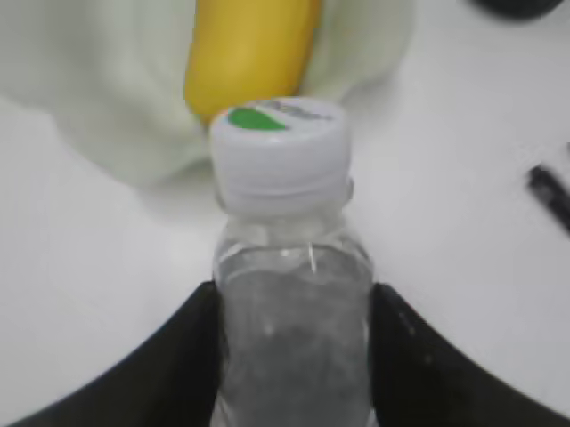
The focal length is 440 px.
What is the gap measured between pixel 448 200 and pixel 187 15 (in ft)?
0.547

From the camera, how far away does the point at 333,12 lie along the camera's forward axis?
0.217 m

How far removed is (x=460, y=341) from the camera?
0.217m

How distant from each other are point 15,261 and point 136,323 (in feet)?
0.217

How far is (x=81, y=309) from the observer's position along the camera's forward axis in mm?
212

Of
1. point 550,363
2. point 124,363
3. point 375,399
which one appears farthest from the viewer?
point 550,363

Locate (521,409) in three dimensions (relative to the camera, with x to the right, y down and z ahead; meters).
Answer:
(0.035, 0.031, 0.065)

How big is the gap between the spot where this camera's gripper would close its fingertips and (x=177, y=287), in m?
0.110

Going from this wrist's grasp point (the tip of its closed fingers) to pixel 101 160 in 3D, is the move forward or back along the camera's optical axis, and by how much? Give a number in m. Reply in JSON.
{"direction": "forward", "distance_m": 0.063}

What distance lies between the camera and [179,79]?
0.225 m

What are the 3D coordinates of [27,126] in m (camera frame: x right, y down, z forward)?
(-0.130, -0.036, 0.224)

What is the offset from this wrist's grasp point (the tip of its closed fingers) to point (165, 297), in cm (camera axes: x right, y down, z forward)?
(-6.1, 1.3, 9.4)

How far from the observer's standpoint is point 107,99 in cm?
19.9

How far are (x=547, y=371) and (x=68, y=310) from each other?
23.5 cm

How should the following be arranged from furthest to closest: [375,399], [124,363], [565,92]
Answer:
[565,92], [375,399], [124,363]

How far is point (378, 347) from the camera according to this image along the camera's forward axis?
104mm

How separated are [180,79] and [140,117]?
0.034m

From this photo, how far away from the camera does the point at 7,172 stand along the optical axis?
0.723ft

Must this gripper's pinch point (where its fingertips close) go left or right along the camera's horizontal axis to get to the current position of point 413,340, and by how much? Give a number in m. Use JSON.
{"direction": "right", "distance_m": 0.023}

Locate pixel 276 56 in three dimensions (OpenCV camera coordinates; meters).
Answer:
(-0.004, -0.060, 0.186)

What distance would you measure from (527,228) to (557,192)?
2.4 centimetres

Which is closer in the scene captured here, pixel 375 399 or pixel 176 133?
pixel 375 399

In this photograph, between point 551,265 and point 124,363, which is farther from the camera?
point 551,265

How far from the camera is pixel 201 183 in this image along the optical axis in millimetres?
223

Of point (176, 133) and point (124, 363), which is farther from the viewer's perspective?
point (176, 133)

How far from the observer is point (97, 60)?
209mm

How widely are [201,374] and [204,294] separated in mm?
20
